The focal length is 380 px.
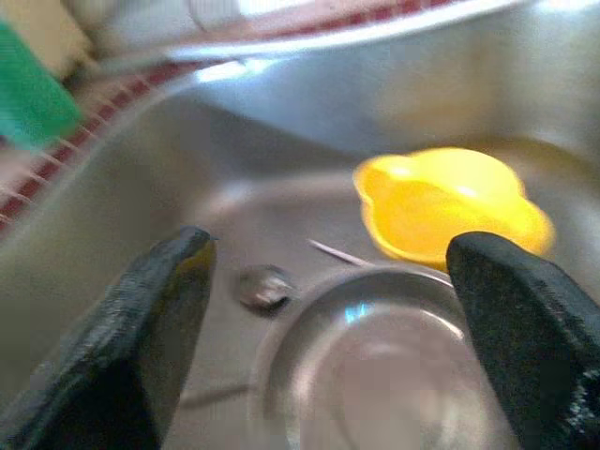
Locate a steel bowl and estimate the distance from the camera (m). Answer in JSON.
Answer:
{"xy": [375, 365], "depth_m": 0.247}

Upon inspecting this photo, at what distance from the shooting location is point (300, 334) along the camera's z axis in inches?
10.38

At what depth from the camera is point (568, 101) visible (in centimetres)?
24.1

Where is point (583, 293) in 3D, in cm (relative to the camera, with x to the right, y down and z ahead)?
(5.0, 1.3, 6.5)

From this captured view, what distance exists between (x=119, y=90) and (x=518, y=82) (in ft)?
1.059

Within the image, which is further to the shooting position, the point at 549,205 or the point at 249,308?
the point at 249,308

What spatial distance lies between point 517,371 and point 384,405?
0.181 meters

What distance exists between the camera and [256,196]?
395 millimetres

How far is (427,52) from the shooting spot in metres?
0.258

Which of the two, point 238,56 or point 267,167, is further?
point 267,167

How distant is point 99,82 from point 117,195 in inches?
4.94

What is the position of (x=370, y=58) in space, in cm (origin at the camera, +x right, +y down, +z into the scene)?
(5.3, -11.8, 27.2)

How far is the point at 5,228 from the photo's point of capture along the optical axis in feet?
0.818

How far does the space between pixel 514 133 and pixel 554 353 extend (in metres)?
0.265

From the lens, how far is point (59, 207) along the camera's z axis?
280mm

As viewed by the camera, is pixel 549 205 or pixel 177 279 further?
pixel 549 205

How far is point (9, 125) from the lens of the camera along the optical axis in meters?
0.287

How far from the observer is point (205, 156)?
0.372 metres

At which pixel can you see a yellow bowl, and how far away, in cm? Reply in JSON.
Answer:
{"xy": [445, 202], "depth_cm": 27.6}
